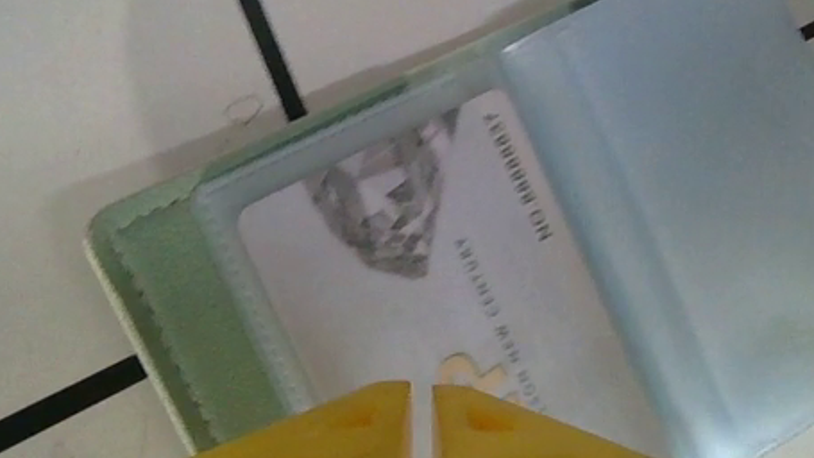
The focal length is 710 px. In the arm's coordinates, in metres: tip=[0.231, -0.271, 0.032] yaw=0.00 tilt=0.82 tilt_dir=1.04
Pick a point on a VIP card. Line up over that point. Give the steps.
VIP card: pixel (414, 265)
Going straight down, the gripper lands at: (346, 399)
Error right in the image: about 0.008 m
Error up in the image: about 0.022 m
Image right, in the arm's axes = (cos(yaw), sin(yaw)) = (cos(0.00), sin(0.00)) = (1.000, 0.000)
Image up, in the arm's axes = (-sin(yaw), cos(yaw)) = (0.000, 1.000)
Move = error right * image right + error up * image up = 0.008 * (1.000, 0.000) + 0.022 * (0.000, 1.000) = (0.008, 0.022) m
New position = tip + move = (0.231, -0.271) + (0.008, 0.022) = (0.239, -0.249) m
Length of the move = sqrt(0.008^2 + 0.022^2) = 0.023 m
Lined up before moving (within 0.02 m)? 0.023 >= 0.02, so no
